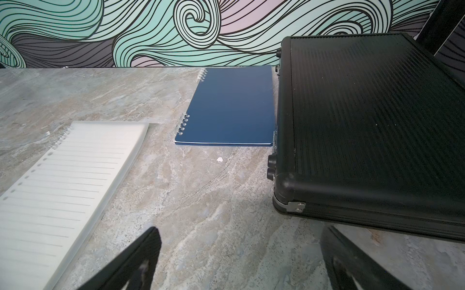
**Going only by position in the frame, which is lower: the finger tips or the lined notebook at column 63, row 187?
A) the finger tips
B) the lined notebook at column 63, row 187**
A)

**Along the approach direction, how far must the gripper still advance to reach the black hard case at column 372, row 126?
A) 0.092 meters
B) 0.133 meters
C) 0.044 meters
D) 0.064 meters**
A)

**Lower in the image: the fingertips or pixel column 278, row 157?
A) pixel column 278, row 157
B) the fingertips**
B)

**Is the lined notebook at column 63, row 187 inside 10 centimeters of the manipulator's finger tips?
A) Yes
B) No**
B)

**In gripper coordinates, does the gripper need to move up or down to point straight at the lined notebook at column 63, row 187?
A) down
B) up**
A)

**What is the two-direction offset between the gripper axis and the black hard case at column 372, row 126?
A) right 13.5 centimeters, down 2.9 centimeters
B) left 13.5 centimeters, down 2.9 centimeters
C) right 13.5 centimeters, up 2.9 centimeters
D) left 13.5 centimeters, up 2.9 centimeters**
C)

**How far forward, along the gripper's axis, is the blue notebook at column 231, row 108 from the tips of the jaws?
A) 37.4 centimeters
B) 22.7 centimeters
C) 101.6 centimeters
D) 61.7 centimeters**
B)

